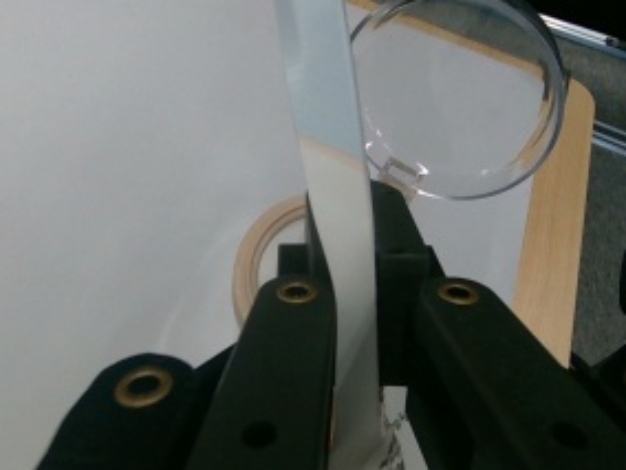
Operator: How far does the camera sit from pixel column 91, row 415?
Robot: 57 millimeters from the camera.
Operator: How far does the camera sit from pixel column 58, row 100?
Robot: 321 millimeters from the camera.
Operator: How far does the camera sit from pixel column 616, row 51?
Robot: 1331 millimeters from the camera.
